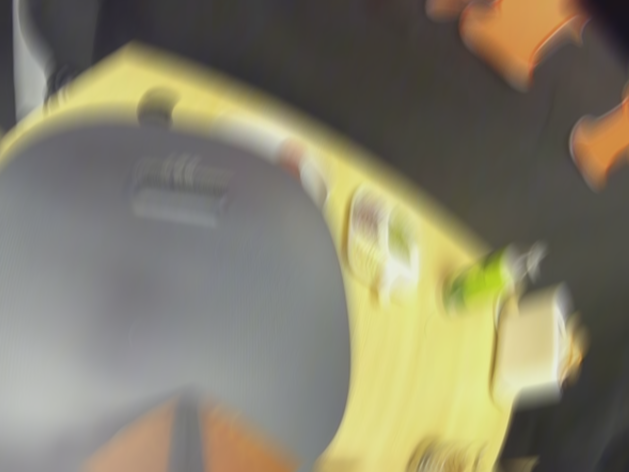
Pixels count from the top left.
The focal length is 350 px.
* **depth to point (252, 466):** 8.8 cm.
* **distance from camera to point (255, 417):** 14.1 cm.
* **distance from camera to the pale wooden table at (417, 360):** 49.1 cm.
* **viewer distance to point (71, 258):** 12.4 cm.
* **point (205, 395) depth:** 13.2 cm.
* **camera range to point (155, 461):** 7.8 cm.
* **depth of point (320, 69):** 55.3 cm.
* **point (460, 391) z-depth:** 56.5 cm.
